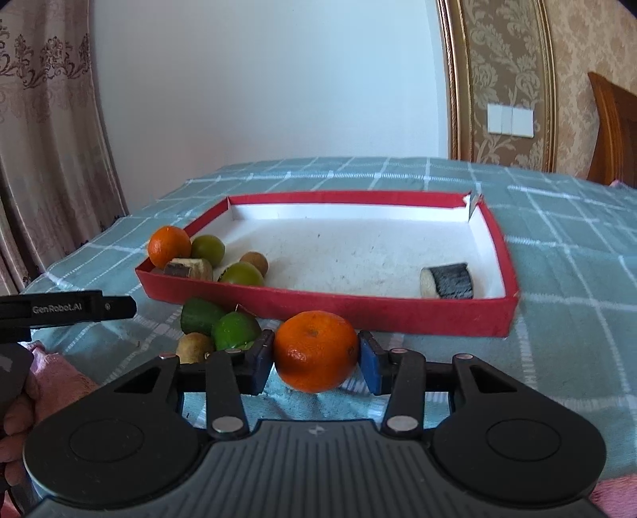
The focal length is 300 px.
<question>Now determine: the red tray seen at (358, 309) or the brown round fruit seen at (255, 261), which is farther from the camera?</question>
<answer>The brown round fruit</answer>
<question>Now determine: the spot at pixel (450, 189) or the spot at pixel (347, 364), which is farther from the camera?</question>
<answer>The spot at pixel (450, 189)</answer>
<question>Now determine: the spot at pixel (524, 71) or the spot at pixel (454, 229), which is farther from the camera?</question>
<answer>The spot at pixel (524, 71)</answer>
<question>Now determine: the spot at pixel (397, 421) or the spot at pixel (533, 291), which is farther from the camera?</question>
<answer>The spot at pixel (533, 291)</answer>
<question>Could you check if the spot at pixel (96, 271) is closer to the camera than 69 cm? Return a boolean.</question>
<answer>True</answer>
